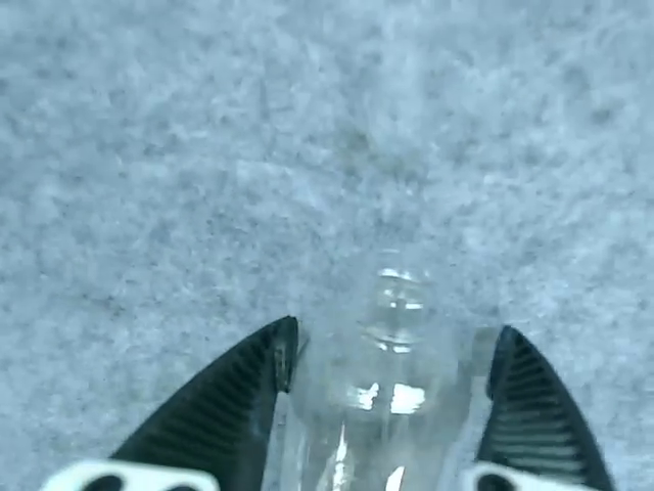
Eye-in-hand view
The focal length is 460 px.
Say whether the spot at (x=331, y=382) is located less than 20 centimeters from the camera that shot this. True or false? true
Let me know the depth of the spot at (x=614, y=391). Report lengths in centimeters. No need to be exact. Its depth is about 13 centimeters.
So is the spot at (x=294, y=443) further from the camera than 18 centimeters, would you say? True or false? false
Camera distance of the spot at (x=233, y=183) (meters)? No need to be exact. Roughly 0.11 meters.
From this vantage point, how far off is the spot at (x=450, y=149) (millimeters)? Approximately 105 millimeters.
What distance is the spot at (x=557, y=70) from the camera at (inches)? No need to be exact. It's about 4 inches away.
